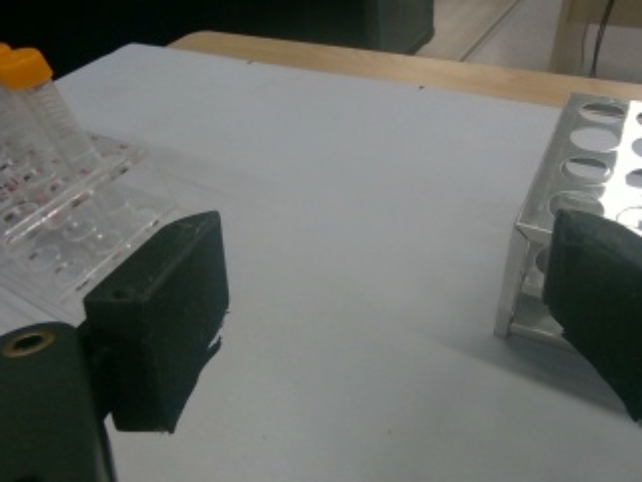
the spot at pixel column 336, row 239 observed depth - 10.4in.
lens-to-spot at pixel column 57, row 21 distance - 33.7in.
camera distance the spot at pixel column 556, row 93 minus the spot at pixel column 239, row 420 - 7.3in.
